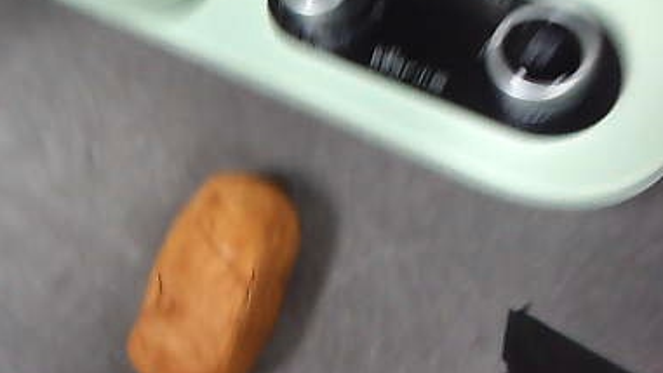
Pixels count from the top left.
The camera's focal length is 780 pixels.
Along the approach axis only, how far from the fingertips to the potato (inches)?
6 inches.
